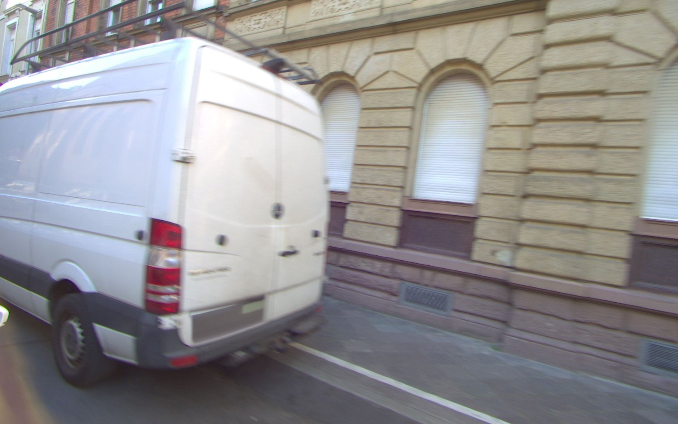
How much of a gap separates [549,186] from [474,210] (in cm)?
101

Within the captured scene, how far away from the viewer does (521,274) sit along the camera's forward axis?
14.5ft

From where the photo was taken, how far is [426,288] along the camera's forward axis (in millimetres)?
5239

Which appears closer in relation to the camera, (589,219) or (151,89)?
(151,89)

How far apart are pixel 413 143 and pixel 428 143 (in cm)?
28

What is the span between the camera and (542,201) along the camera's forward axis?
4410 mm

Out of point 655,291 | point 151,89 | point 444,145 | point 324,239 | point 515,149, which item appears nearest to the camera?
point 151,89

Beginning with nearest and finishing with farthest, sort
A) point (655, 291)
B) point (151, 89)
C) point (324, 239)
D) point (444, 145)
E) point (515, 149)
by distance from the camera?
point (151, 89) < point (324, 239) < point (655, 291) < point (515, 149) < point (444, 145)

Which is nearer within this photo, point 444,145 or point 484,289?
point 484,289

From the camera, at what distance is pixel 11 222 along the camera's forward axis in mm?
3323

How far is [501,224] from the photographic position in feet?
15.7

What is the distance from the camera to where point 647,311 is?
12.4ft

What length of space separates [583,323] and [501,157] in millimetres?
2216

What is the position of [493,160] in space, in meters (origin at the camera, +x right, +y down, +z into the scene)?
(2.15, -0.69, 4.91)

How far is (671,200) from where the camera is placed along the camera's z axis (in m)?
4.07

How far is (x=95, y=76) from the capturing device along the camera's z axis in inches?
111

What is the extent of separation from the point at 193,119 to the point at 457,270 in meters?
3.96

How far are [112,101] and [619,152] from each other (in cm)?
517

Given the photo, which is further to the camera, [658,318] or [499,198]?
[499,198]

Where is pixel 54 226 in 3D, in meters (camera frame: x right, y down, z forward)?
(-2.31, 0.12, 2.87)

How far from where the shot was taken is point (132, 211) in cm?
235

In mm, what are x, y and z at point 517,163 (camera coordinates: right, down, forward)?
(2395, -618, 4755)

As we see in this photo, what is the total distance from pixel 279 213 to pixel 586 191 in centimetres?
362
